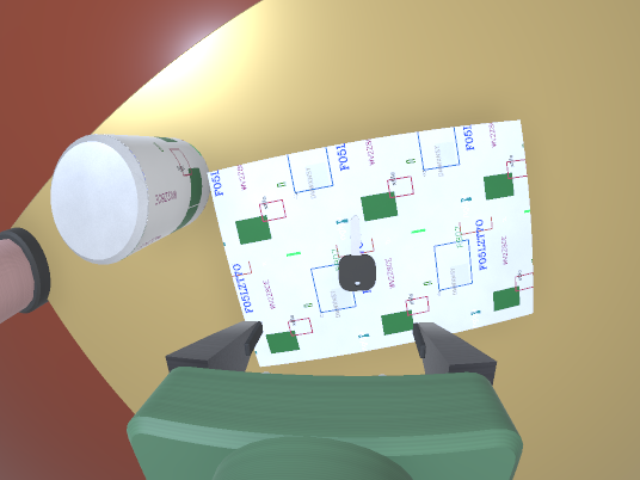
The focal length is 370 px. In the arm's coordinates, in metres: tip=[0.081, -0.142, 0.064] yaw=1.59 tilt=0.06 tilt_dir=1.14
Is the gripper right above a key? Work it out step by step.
Key: at (356, 264)
Spot straight below the gripper: (337, 265)
Offset right in the picture: about 0.014 m
Offset up in the picture: about 0.002 m
Picture right, in the arm's axes = (cos(yaw), sin(yaw)) = (cos(1.59), sin(1.59)) = (-0.019, 1.000)
Picture up, in the arm's axes = (-sin(yaw), cos(yaw)) = (-1.000, -0.019)
Move = offset right * picture right + offset up * picture up = 0.014 * (-0.019, 1.000) + 0.002 * (-1.000, -0.019) = (-0.002, 0.014) m
Goal = tip + move = (0.081, -0.142) + (-0.002, 0.014) = (0.079, -0.128) m
Distance to move = sqrt((-0.002)^2 + 0.014^2) = 0.014 m
Lined up (within 0.02 m)? 0.014 < 0.02, so yes
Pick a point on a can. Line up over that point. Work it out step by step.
Can: at (125, 194)
Spot straight below the gripper: (337, 265)
Offset right in the picture: about -0.110 m
Offset up in the picture: about 0.065 m
Picture right, in the arm's axes = (cos(yaw), sin(yaw)) = (cos(1.59), sin(1.59)) = (-0.019, 1.000)
Picture up, in the arm's axes = (-sin(yaw), cos(yaw)) = (-1.000, -0.019)
Move = offset right * picture right + offset up * picture up = -0.110 * (-0.019, 1.000) + 0.065 * (-1.000, -0.019) = (-0.063, -0.111) m
Goal = tip + move = (0.081, -0.142) + (-0.063, -0.111) = (0.018, -0.253) m
Distance to move = sqrt((-0.063)^2 + (-0.111)^2) = 0.128 m
Already lined up (within 0.02 m)? 0.128 >= 0.02, so no
